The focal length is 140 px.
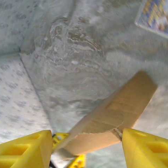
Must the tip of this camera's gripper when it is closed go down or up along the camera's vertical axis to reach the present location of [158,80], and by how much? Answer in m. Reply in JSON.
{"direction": "up", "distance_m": 0.042}

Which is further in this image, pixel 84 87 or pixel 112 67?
pixel 84 87

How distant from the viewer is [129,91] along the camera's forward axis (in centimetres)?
23.5

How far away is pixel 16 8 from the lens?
0.509 m

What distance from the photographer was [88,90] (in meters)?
0.458

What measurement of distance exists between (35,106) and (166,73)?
0.733 m

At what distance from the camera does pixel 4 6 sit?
47.8cm

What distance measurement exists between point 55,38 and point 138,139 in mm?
486

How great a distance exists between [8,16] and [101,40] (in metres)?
0.411

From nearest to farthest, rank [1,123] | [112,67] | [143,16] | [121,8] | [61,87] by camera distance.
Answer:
1. [143,16]
2. [121,8]
3. [112,67]
4. [61,87]
5. [1,123]

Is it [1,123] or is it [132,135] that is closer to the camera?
[132,135]

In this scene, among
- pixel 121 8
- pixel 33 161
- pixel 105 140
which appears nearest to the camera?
pixel 33 161

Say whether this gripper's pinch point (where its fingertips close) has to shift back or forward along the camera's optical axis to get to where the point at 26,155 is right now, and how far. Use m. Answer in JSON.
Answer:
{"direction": "back", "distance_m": 0.032}

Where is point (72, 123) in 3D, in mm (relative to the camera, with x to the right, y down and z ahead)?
(-51, 176, 615)

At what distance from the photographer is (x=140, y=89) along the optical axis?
9.89 inches

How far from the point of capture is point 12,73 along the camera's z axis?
2.622ft

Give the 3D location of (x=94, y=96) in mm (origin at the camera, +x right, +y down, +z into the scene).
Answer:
(36, 42, 445)

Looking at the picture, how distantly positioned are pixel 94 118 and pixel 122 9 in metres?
0.238

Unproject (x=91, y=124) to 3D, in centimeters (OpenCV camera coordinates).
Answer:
(0.9, 5.1, 17.4)

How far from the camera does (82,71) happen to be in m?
0.450

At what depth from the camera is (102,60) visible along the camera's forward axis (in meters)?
0.372

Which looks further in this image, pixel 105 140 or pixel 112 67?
pixel 112 67

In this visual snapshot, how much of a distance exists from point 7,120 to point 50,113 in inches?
8.79

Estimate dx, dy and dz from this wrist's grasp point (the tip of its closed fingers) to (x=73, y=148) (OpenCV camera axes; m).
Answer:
(-0.024, 0.098, 0.188)

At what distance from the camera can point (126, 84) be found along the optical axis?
250mm

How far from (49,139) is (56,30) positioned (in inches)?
17.88

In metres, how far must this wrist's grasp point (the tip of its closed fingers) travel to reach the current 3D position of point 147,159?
0.044
